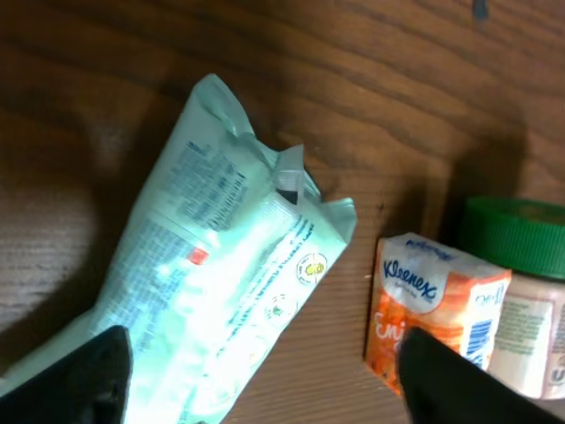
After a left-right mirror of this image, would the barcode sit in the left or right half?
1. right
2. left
2
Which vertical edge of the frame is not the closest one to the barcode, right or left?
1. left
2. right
1
